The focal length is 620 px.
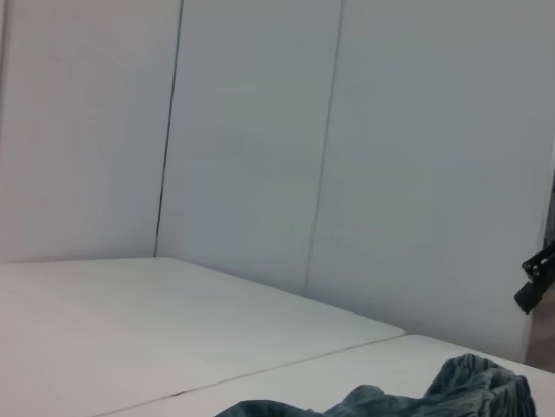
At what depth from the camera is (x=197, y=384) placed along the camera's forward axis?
0.630m

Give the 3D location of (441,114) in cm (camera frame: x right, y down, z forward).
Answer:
(26.2, -15.1, 99.4)

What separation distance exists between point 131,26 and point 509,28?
2.262 ft

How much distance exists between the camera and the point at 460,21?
0.979 meters

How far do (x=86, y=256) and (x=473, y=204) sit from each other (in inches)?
28.37

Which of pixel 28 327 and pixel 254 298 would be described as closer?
pixel 28 327

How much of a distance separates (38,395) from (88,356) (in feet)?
0.375

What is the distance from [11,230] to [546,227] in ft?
2.824

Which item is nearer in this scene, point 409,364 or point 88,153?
point 409,364

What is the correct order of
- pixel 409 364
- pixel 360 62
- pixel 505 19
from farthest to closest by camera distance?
1. pixel 360 62
2. pixel 505 19
3. pixel 409 364

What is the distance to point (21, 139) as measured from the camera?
3.469ft

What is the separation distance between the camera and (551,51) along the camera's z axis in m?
0.900

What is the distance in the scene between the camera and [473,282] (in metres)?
0.962

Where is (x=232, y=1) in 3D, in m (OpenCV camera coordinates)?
(-0.090, -0.416, 1.247)

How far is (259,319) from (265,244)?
0.293 metres

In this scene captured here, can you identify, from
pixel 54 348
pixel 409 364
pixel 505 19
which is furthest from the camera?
pixel 505 19

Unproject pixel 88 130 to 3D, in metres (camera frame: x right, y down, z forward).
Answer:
(-0.353, -0.147, 1.161)

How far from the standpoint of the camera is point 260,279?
120.3cm

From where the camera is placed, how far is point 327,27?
3.680ft

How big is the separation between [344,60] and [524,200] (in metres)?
0.394

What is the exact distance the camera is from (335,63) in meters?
1.111

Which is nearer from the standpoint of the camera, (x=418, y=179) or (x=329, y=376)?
(x=329, y=376)

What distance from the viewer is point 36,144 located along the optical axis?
3.542 feet
